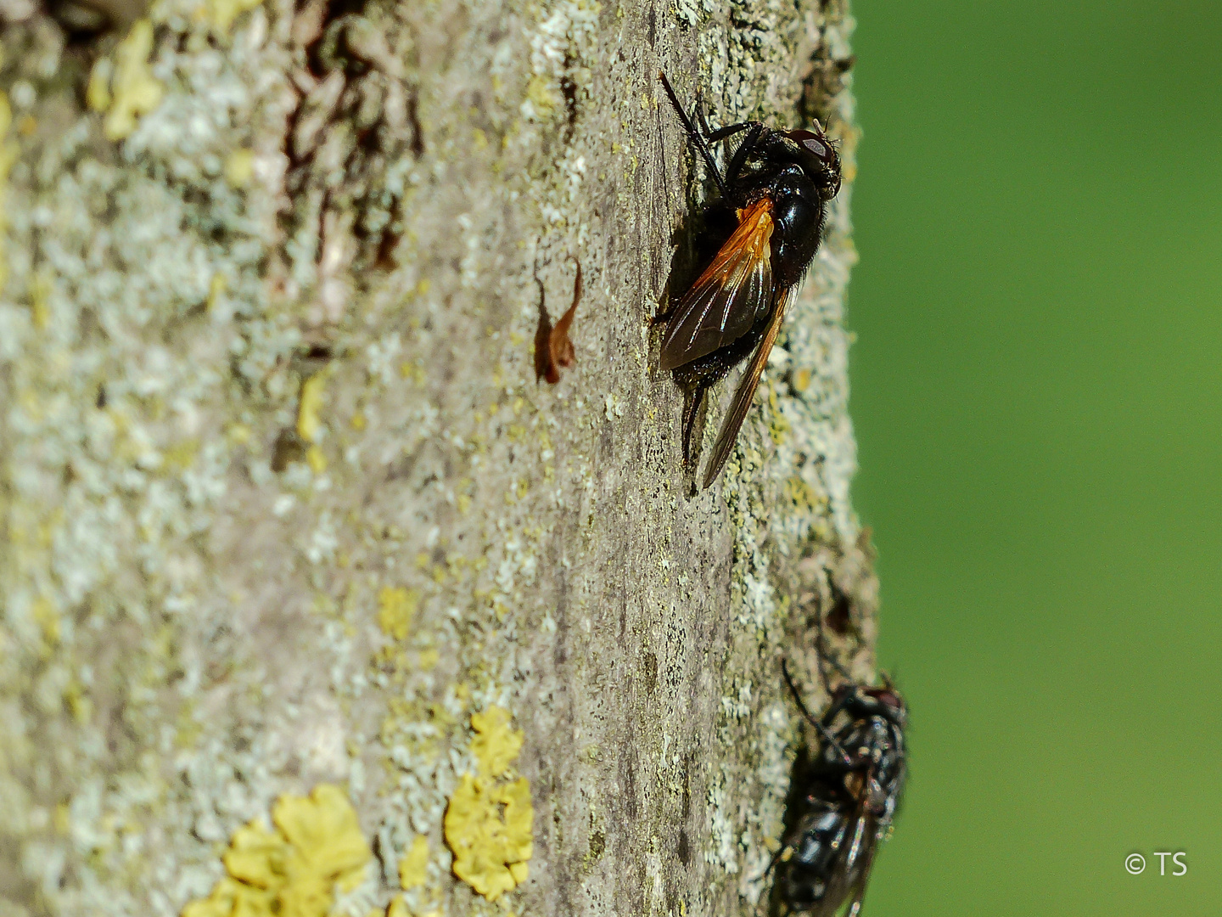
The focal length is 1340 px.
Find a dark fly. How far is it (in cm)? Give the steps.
Position in the image: (747, 264)
Edge pixels: (707, 484), (780, 132)
Apparent size = √((780 − 707)² + (484 − 132)²) = 359 px
Actual size ≈ 1.5 cm
Depth = focal length × actual size / apparent size = 1340 × 1.5 / 359 = 5.6 cm
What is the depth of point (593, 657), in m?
0.047
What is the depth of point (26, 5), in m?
0.036
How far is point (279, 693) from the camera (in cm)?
3.9
